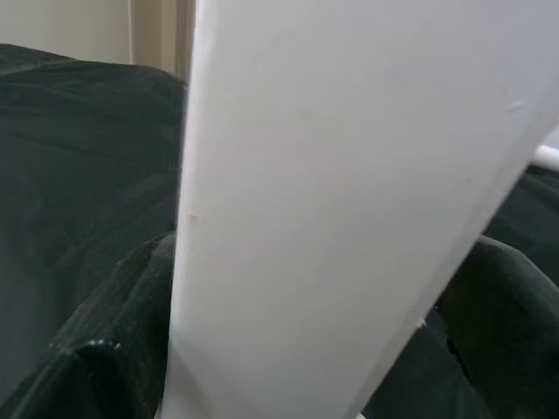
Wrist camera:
Input: How much distance separates the camera from point (513, 353)?
Output: 6.3cm
Input: From where this photo was taken, how far away is point (302, 321)?
Output: 6.0cm
Input: distance point (492, 328) and point (513, 353)
Output: 0.6cm
Input: How far is point (175, 282) from where the picture was taken?
Output: 6.0cm
Input: Estimate depth: point (327, 332).
Output: 6.0cm
Input: Checking: how far is point (340, 130) from point (302, 321)?
Output: 3.2cm
Input: Does the gap between the lens and point (492, 328) exceed 12cm?
Output: no
Input: What's the z-distance of point (324, 406) from the camera?
Output: 6.7cm
